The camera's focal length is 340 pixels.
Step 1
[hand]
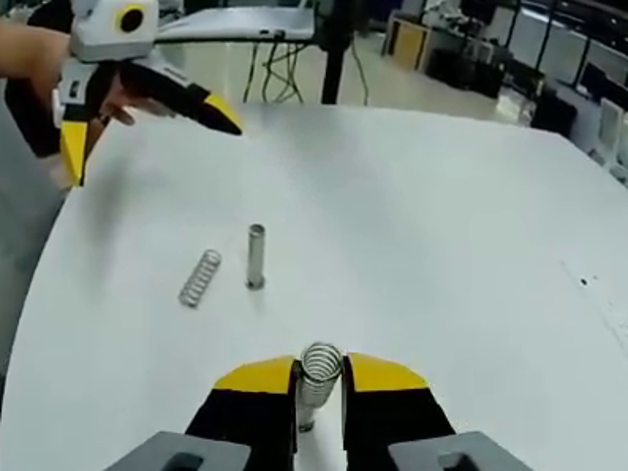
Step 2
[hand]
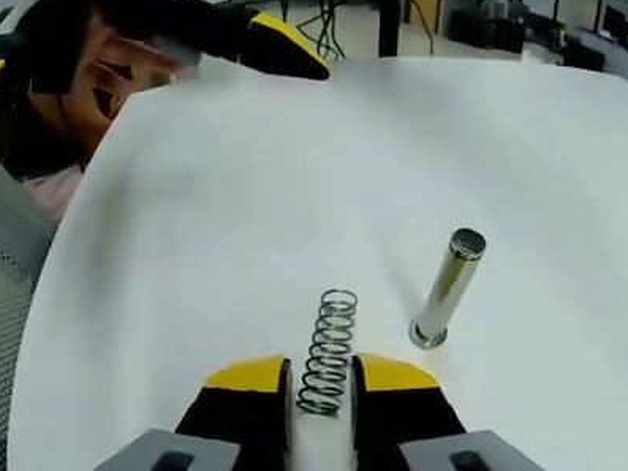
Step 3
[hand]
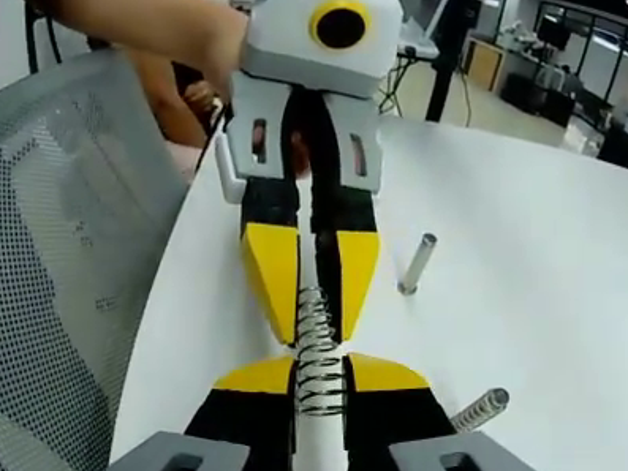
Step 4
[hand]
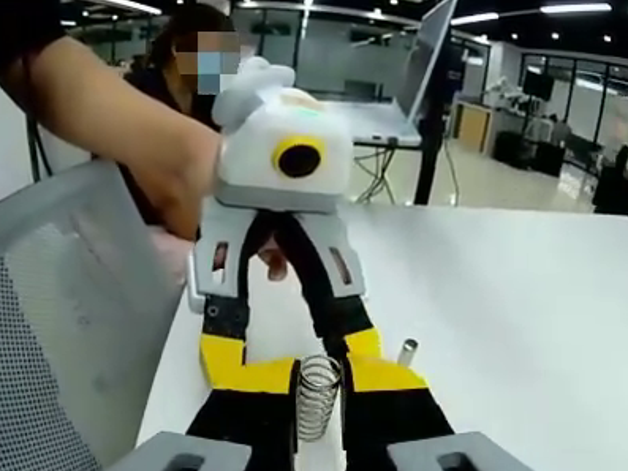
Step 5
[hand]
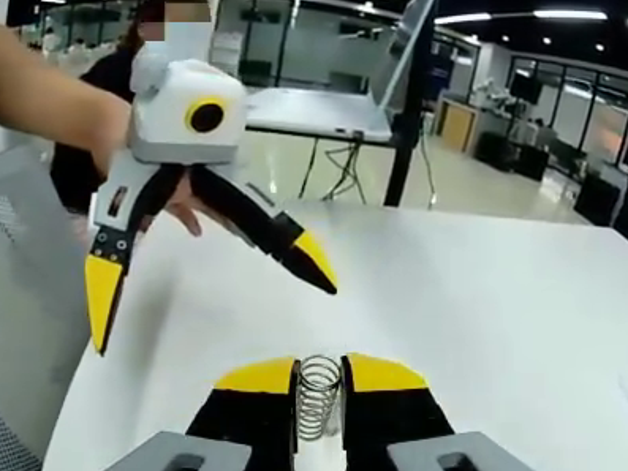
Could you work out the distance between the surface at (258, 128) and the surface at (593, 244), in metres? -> 0.839m
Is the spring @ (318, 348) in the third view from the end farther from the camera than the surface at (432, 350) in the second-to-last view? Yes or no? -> no
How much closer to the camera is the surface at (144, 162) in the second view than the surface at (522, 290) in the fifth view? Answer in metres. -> 0.179m
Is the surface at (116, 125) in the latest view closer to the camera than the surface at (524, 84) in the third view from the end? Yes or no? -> yes
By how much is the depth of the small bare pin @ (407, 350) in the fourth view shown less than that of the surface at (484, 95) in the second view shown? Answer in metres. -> 0.109m
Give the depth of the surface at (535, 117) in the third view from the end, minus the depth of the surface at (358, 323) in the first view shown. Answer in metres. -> 3.703m
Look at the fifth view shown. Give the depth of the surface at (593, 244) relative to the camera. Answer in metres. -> 0.637m
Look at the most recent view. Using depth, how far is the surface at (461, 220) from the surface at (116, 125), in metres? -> 0.595m
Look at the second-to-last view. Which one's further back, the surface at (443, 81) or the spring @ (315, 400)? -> the surface at (443, 81)
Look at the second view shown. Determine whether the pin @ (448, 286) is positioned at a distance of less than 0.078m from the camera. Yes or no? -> no
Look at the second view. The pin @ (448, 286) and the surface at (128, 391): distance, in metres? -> 0.132m
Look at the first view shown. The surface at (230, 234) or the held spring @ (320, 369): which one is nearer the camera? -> the held spring @ (320, 369)
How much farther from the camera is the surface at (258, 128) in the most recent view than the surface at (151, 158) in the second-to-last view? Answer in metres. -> 0.203m
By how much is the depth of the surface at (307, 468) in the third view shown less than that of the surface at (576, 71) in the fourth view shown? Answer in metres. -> 3.828m
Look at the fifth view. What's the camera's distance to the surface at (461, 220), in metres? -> 0.613m
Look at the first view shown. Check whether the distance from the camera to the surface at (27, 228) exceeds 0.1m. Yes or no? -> yes
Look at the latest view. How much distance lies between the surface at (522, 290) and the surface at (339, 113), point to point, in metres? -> 0.405m
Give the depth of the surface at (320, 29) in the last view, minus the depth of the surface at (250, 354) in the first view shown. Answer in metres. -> 4.612m
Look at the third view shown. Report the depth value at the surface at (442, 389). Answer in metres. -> 0.207m
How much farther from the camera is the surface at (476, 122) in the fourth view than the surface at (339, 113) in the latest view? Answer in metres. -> 4.057m
